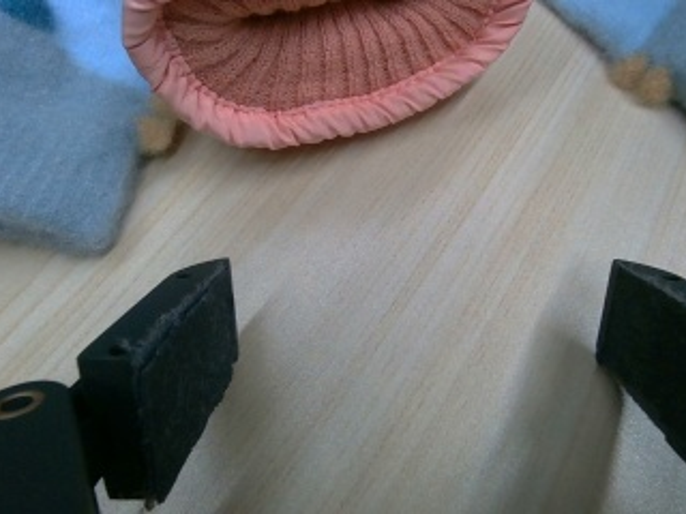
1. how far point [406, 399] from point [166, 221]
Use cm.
About 7.4cm.
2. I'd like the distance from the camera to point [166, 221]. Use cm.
About 12.1cm.
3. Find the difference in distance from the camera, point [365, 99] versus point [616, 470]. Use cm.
About 3.5cm.
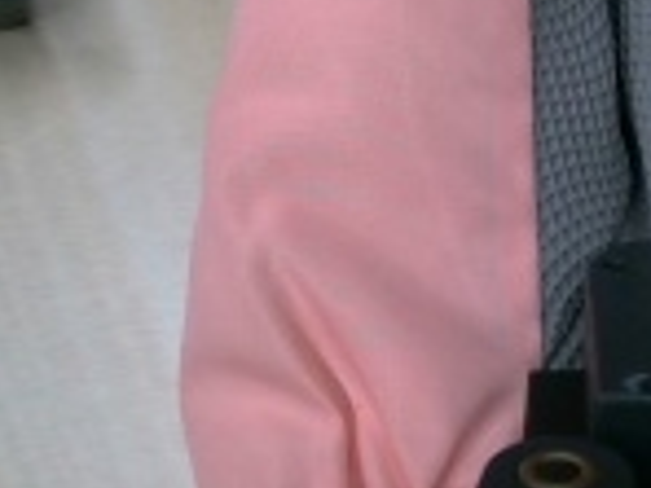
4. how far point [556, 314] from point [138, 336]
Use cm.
About 7.7cm.
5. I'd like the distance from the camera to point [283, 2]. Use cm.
About 12.7cm.
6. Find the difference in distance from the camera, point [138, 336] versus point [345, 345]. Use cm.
About 5.1cm.
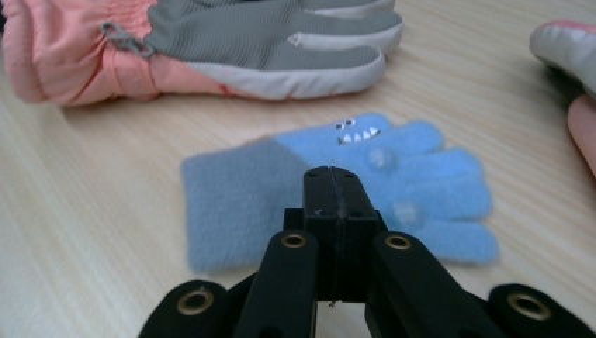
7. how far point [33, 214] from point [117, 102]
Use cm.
About 7.4cm.
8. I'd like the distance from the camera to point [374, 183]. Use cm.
About 13.5cm.
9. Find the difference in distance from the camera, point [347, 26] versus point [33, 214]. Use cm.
About 3.3cm.
